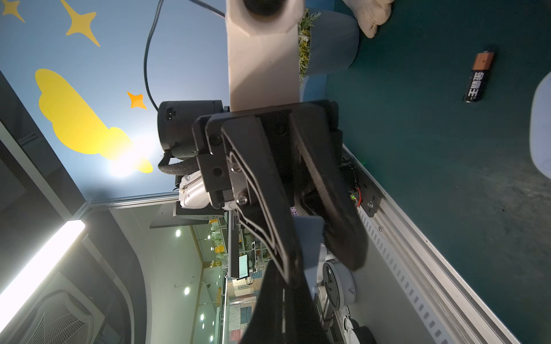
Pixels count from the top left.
1. Which is closer: pixel (290, 47), pixel (316, 31)? Answer in JSON.
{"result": "pixel (290, 47)"}
2. How much distance separates the camera from pixel (446, 161)? Report lengths in cm. No need to be exact. Answer in JSON.
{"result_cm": 26}
3. which of pixel (477, 144) and pixel (58, 149) does the camera see from farther away
Answer in JSON.
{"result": "pixel (58, 149)"}
4. distance from camera to pixel (267, 197)? Report lengths in cm. No need to be exact. Answer in JSON.
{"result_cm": 8}
5. Depth to pixel (442, 223), please. Report lengths in cm. No need to be exact. Answer in JSON.
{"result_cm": 27}
